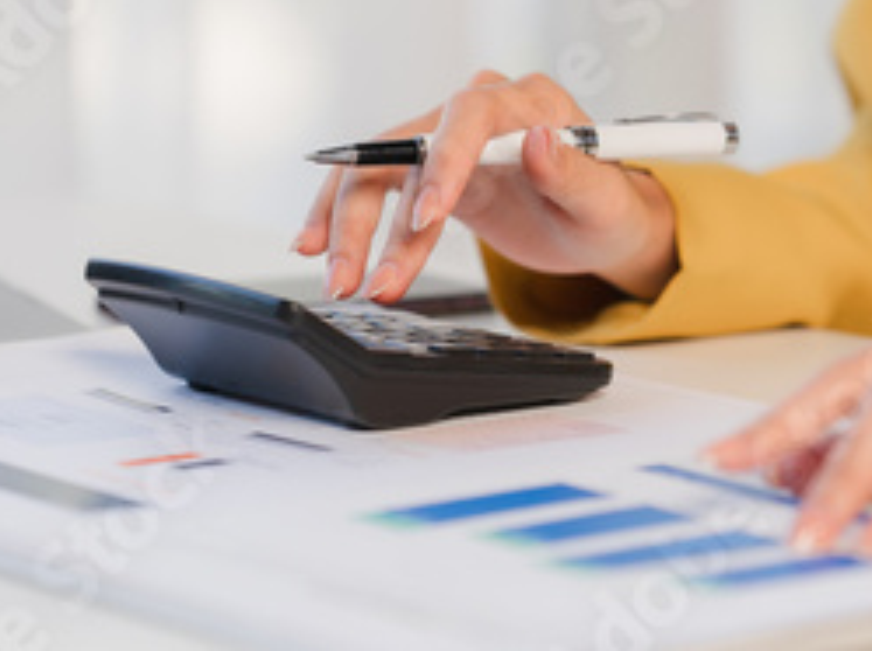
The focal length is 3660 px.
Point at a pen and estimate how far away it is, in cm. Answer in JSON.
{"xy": [583, 138], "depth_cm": 119.7}
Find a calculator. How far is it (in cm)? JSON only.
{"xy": [334, 351], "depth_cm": 103.6}
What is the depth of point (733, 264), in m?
1.25
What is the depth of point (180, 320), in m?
1.07
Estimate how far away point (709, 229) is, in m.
1.26
